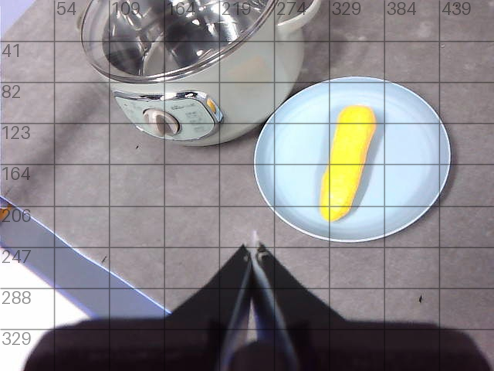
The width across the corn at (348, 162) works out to 3.5 centimetres.
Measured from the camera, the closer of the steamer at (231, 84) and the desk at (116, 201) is the steamer.
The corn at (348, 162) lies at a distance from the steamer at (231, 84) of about 14.0 centimetres.
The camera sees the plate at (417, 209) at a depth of 33.6 centimetres.
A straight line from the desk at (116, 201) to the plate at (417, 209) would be 35.4 centimetres long.
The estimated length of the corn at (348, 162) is 12.7 centimetres.
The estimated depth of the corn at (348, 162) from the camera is 35.1 centimetres.
